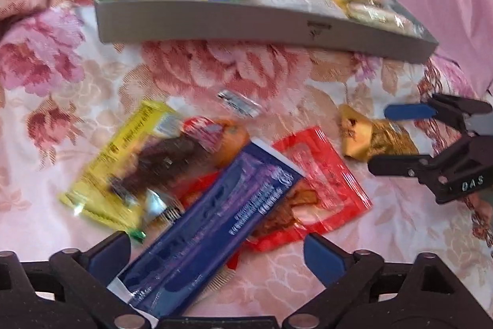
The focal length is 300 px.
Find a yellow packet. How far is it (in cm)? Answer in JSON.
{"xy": [127, 161], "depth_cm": 17.8}
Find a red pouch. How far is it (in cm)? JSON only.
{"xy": [316, 185], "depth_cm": 21.5}
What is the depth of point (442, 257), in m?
0.194
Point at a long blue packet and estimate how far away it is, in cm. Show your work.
Position in the image: (214, 221)
Opposite edges: (186, 210), (232, 255)
Span in pixels = √((232 - 186)² + (255 - 210)²) = 64 px
True span ≈ 3.6 cm
Depth = focal length · true span / span in pixels = 300 · 3.6 / 64 = 16.9 cm
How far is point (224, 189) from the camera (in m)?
0.178
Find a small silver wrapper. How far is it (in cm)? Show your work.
Position in the image: (239, 101)
Opposite edges: (220, 91), (257, 115)
Span in pixels = √((257 - 220)² + (115 - 91)²) = 44 px
True span ≈ 3.7 cm
Depth = focal length · true span / span in pixels = 300 · 3.7 / 44 = 25.2 cm
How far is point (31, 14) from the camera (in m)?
0.200
